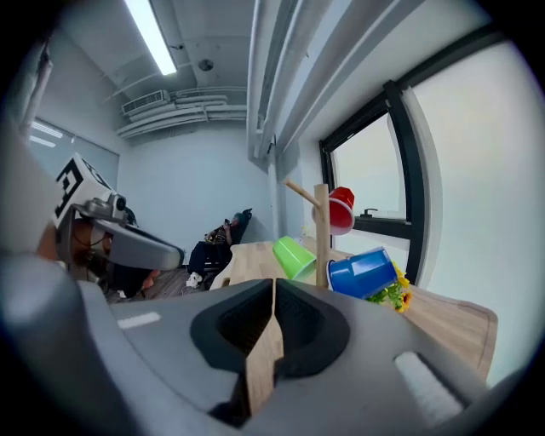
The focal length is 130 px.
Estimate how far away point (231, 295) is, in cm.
6.9
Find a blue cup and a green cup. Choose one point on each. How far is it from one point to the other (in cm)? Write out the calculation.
Blue cup: at (360, 276), depth ≈ 12.8 cm
Green cup: at (298, 262), depth ≈ 20.0 cm
Offset across the image ≈ 6.3 cm
Depth offset = 20.0 - 12.8 = 7.2 cm
Total distance = √(offset across the image² + depth offset²) = √(6.3² + 7.2²) = 9.6 cm
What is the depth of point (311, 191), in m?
1.326
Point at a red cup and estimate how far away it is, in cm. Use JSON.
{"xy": [341, 197], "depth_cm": 19.9}
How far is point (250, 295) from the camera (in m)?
0.074
